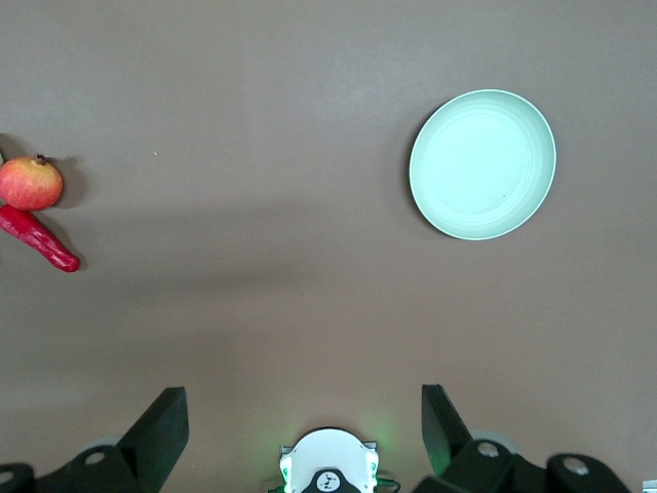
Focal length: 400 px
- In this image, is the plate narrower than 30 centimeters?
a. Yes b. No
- a
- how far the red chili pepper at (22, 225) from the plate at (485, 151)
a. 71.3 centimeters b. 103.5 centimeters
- a
